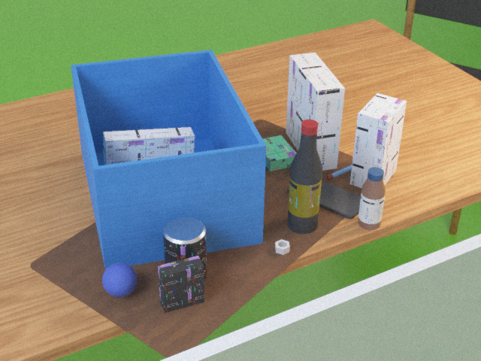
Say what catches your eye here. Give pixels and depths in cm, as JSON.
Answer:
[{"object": "ball", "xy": [119, 280], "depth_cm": 132.0}, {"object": "bottle", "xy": [372, 200], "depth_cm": 148.1}]

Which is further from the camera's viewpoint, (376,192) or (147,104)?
(147,104)

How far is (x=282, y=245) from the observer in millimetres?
1472

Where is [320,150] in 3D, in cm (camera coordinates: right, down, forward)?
(17.1, -6.3, 165.6)

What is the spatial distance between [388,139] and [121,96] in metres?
0.57

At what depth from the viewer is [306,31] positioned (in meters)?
4.25

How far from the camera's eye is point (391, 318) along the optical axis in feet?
3.30

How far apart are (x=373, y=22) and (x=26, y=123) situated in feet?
3.60

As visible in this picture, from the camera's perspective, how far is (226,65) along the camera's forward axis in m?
2.10

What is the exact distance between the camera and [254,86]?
2010 mm

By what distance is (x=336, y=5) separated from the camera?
455.2 cm

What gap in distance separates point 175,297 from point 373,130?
53.4 centimetres

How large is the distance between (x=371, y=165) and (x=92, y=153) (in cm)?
58.7

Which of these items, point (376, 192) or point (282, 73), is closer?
point (376, 192)

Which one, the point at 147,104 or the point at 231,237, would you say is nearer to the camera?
the point at 231,237

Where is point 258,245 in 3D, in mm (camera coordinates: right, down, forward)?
(35, 124, 1478)

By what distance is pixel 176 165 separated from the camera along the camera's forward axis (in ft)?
4.36

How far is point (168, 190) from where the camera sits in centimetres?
135.5
